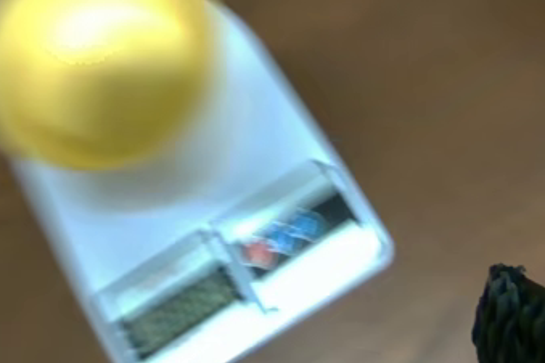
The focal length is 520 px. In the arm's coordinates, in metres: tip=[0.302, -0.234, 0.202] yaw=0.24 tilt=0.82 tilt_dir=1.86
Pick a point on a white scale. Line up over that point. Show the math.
White scale: at (217, 240)
Going straight down, the gripper lands at: (249, 314)
Offset right in the picture ≈ -0.017 m
Offset up in the picture ≈ 0.037 m
Picture right, in the arm's axes = (cos(yaw), sin(yaw)) = (cos(0.24), sin(0.24)) = (0.971, 0.238)
Picture up, in the arm's axes = (-sin(yaw), cos(yaw)) = (-0.238, 0.971)
Move = offset right · picture right + offset up · picture up = -0.017 · (0.971, 0.238) + 0.037 · (-0.238, 0.971) = (-0.025, 0.032) m
Goal = tip + move = (0.302, -0.234) + (-0.025, 0.032) = (0.277, -0.202) m
Distance to move = √((-0.025)² + 0.032²) = 0.041 m
Lined up already (within 0.02 m)? 0.041 ≥ 0.02, so no
